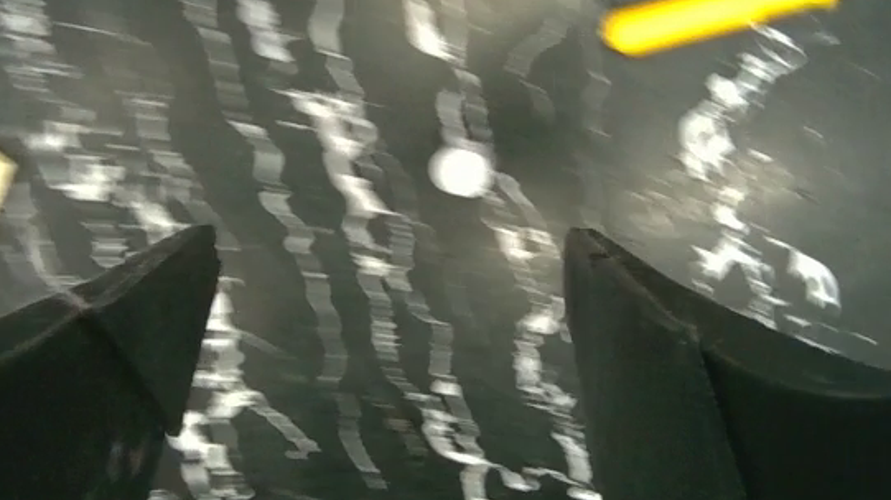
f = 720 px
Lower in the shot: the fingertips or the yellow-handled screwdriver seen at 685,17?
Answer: the fingertips
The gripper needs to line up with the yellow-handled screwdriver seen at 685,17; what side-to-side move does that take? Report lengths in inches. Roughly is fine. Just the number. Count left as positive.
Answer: -4
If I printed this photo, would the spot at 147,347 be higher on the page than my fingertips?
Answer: no
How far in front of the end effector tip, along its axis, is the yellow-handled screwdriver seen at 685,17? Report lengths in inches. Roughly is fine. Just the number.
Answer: 5
